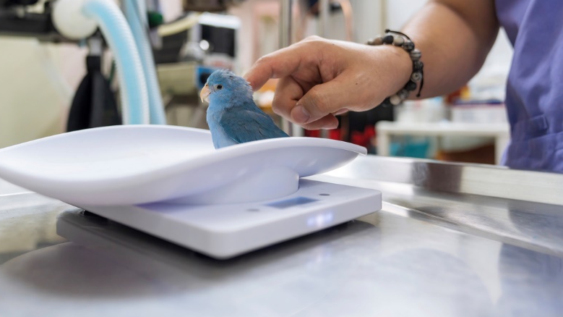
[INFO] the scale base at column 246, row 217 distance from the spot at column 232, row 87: 7 inches
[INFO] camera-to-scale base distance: 14 inches
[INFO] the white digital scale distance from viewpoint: 14 inches
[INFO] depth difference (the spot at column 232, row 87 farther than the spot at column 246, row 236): 6 inches
